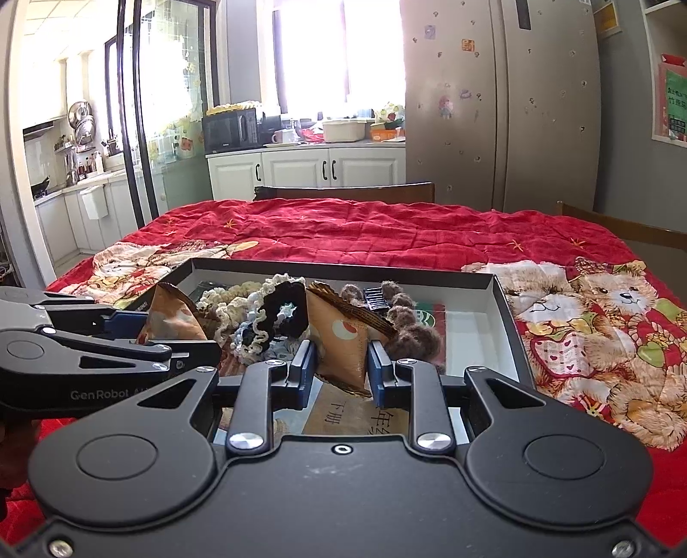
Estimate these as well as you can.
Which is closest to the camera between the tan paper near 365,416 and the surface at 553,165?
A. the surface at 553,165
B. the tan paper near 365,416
B.
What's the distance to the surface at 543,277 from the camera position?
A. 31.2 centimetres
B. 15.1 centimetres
A.
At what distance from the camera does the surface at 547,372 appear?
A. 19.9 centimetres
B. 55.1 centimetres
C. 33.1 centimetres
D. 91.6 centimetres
A.
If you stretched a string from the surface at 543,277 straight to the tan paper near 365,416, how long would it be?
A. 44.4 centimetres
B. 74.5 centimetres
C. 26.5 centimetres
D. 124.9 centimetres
C.
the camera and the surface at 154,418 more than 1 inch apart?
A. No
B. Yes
B.
